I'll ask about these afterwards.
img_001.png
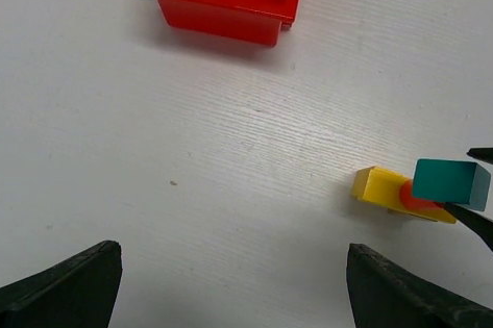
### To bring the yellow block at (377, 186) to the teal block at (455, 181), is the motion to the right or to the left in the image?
Right.

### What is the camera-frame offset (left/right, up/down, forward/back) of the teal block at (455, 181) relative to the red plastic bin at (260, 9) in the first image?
Right 11.4cm, down 12.9cm, back 5.5cm.

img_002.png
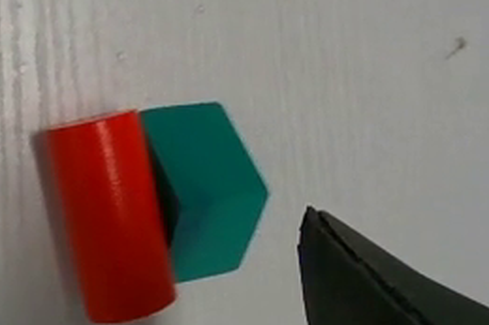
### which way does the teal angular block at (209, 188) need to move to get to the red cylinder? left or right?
Left.

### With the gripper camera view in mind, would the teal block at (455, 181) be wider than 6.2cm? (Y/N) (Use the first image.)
N.

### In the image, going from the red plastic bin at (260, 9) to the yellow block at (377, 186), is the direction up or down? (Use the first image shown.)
Down.

